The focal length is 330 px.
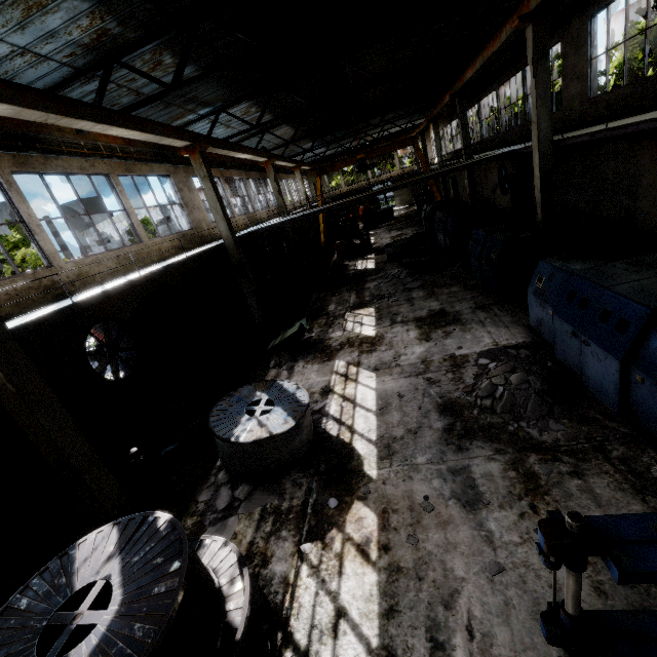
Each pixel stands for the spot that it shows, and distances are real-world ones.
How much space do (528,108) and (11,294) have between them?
77.9 ft

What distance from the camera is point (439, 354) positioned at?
8.66 m

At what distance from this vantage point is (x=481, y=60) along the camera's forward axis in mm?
14531

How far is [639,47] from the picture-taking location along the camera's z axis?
1997cm

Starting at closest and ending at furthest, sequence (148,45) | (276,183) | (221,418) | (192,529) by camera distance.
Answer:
(192,529) → (221,418) → (148,45) → (276,183)

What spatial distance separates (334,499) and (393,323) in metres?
6.89

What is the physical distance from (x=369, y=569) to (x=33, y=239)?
37.9ft

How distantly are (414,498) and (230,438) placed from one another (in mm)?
3339

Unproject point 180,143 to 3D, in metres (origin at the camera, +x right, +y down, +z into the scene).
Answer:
(-5.44, -6.80, 12.05)

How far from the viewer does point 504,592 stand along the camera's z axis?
372 cm

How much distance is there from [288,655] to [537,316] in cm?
803

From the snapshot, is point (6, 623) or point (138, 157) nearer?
point (6, 623)

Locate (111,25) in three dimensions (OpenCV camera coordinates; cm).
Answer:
(-514, -719, 778)

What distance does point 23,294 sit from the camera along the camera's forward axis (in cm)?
858

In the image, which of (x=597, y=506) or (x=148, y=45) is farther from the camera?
(x=148, y=45)

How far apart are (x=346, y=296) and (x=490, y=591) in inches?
509

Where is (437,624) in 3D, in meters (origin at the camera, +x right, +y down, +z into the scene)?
(1.21, 3.28, 3.64)

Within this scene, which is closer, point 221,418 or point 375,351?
point 221,418

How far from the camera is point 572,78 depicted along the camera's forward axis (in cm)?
1355

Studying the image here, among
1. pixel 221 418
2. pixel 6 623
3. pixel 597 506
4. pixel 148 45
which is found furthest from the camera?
pixel 148 45

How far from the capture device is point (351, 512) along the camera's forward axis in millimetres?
5195

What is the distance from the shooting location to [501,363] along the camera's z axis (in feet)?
22.9

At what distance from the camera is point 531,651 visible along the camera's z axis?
3.24 m
